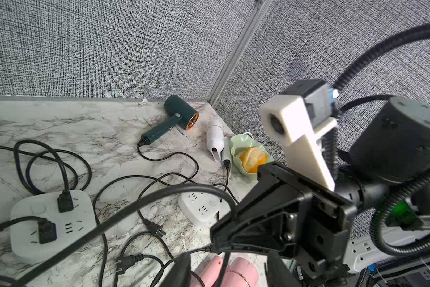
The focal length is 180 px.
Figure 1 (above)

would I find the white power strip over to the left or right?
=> Left
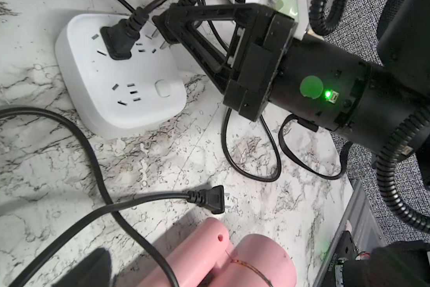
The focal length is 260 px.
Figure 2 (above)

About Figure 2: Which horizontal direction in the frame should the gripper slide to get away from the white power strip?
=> Right
